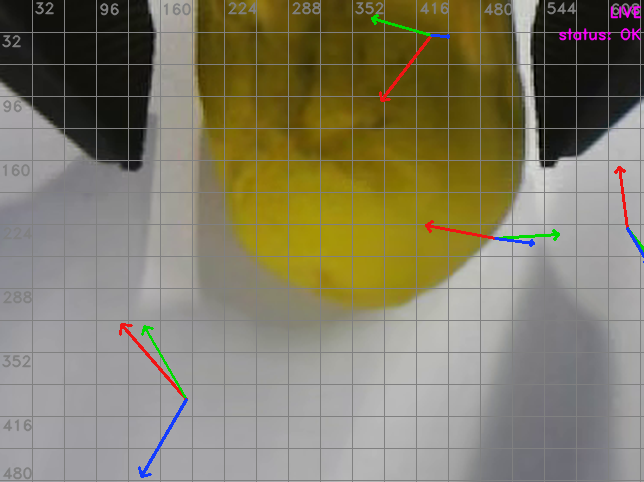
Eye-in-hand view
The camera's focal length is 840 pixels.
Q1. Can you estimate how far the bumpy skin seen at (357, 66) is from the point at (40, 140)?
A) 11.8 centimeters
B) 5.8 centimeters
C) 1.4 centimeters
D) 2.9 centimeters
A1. B

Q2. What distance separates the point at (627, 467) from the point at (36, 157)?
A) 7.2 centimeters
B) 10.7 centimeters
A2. B

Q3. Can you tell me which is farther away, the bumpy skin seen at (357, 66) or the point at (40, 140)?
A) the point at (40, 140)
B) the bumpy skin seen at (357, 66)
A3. A

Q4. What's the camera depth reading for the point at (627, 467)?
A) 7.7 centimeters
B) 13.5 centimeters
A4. B

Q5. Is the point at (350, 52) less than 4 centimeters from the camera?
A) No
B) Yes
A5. A

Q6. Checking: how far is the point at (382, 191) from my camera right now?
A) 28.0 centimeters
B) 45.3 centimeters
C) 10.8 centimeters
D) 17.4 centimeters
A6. C

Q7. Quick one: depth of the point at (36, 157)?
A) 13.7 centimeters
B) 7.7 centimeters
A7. A

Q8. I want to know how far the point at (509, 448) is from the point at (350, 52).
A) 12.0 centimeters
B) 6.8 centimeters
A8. B

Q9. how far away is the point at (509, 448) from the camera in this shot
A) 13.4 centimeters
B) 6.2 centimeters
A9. A

